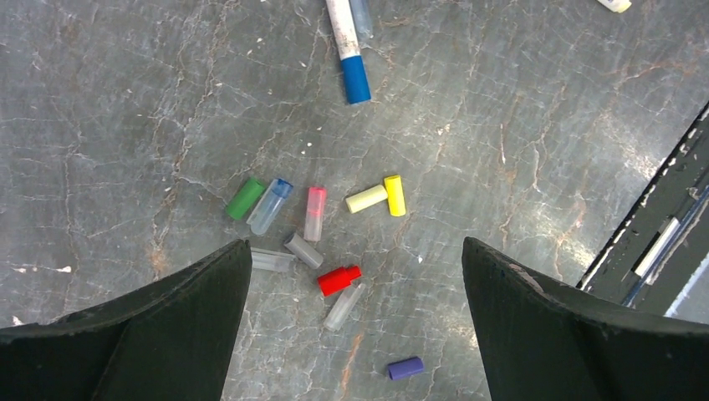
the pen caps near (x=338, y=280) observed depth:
11.0 inches
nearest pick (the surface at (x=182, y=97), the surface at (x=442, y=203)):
the surface at (x=182, y=97)
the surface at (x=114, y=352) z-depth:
2.6 inches
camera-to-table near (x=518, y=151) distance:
12.1 inches
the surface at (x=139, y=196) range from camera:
9.6 inches
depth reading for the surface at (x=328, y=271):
11.3 inches
